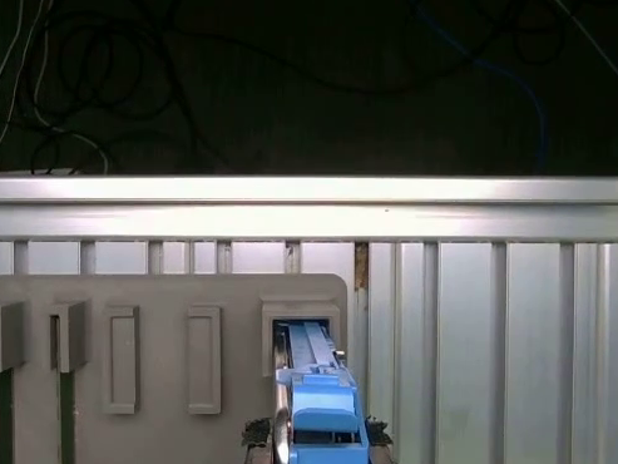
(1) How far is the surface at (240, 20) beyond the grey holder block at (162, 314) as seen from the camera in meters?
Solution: 0.85
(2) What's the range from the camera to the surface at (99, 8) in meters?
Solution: 1.11
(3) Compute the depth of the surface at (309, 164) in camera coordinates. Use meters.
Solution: 1.13
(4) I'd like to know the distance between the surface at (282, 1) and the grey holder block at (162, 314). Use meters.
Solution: 1.02
